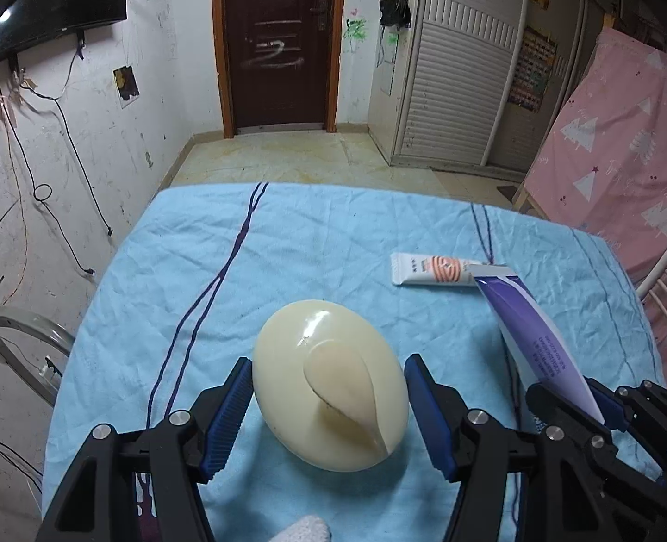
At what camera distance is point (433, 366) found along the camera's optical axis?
0.500ft

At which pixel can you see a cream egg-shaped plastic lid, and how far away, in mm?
[331, 388], 87 mm

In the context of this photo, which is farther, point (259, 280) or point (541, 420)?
point (259, 280)

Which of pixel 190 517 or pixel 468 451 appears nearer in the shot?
pixel 190 517

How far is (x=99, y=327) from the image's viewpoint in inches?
5.79

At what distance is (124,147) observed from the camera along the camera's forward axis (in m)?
1.02

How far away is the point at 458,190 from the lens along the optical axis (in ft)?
5.70

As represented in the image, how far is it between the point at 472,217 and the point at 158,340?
11.05 inches

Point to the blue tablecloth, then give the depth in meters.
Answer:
(327,235), 0.216 meters

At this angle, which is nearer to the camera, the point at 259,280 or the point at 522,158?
the point at 259,280

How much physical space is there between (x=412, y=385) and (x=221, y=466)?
7.8 cm

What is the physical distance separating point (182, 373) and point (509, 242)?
0.935 feet

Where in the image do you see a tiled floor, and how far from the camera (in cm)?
(303,161), 179.8 cm

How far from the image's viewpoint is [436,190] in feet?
5.56

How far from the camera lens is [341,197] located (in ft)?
0.82

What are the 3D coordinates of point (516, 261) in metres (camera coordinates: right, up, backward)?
(0.165, 0.011, -0.218)

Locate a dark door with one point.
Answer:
(280,50)

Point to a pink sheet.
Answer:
[627,161]

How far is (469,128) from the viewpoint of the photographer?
1.63 meters

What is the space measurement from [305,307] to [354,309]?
58 millimetres

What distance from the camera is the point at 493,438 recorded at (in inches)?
2.38

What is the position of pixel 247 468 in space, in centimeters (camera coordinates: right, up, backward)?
(-4.1, -9.3, -10.7)
